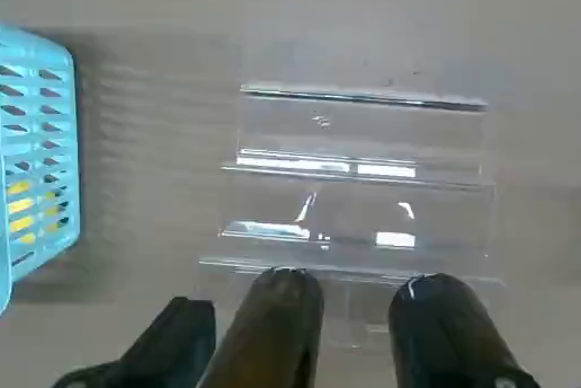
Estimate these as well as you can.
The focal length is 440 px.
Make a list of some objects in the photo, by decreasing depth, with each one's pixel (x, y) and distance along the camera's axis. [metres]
1. clear acrylic display stand: [368, 193]; 0.541 m
2. yellow object: [20, 187]; 0.433 m

